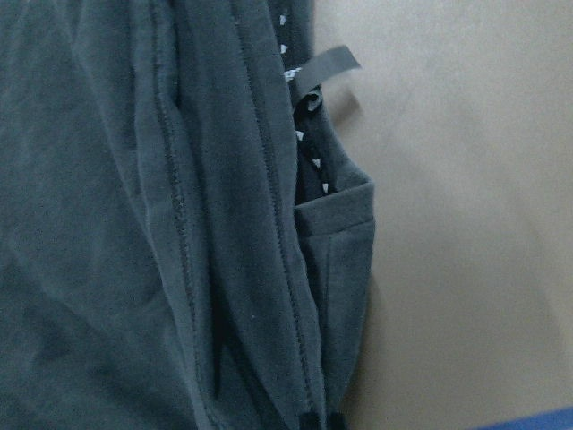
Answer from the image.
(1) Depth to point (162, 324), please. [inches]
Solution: 8.8 inches
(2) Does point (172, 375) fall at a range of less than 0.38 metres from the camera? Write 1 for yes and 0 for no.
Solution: 1
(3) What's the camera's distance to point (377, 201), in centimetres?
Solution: 22.6 centimetres
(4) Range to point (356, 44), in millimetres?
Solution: 240 millimetres
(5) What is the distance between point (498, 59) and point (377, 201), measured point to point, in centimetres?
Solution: 9.8 centimetres
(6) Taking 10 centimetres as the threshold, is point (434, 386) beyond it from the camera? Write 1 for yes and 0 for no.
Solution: 1
